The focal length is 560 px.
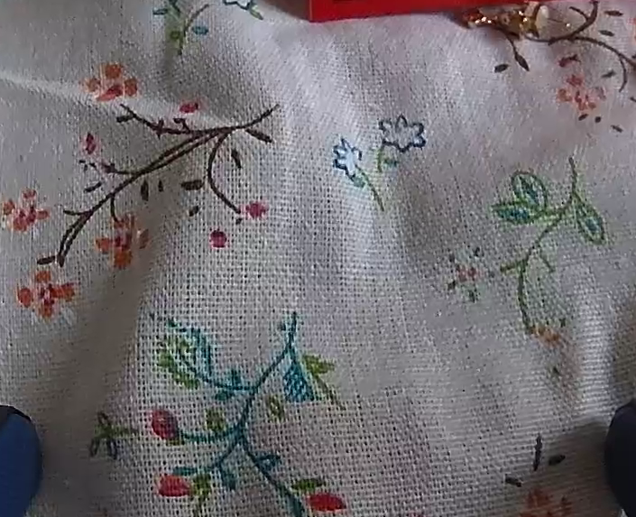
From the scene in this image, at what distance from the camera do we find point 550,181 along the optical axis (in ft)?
0.402

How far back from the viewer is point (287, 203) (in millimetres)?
116

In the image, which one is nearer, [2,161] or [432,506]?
[432,506]

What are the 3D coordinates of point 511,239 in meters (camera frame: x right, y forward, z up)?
(0.035, 0.118, 0.003)

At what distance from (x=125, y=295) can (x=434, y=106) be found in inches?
2.79

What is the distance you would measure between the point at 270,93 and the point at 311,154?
0.015m

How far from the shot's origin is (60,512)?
0.093 m

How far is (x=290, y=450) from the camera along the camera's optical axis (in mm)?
98

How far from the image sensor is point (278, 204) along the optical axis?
0.115m

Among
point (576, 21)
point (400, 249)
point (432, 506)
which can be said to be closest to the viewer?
point (432, 506)

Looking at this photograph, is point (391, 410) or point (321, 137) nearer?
point (391, 410)

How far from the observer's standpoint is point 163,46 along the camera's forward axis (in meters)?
0.129

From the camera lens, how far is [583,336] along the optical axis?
0.356 ft

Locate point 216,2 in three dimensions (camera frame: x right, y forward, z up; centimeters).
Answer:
(-2.2, 13.1, 5.4)

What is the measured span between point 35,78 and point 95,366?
0.065 metres

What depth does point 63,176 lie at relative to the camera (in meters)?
0.118

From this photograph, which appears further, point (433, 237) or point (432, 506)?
point (433, 237)

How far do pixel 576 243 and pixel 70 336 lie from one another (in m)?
0.092

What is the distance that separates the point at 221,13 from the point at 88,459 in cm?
9.0

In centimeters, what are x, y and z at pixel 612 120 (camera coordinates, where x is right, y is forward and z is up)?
(6.3, 12.9, 2.9)

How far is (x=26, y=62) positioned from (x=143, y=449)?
8.7 cm

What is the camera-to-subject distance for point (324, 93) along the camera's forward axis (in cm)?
12.8

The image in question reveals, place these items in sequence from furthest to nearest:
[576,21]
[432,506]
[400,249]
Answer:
[576,21] → [400,249] → [432,506]
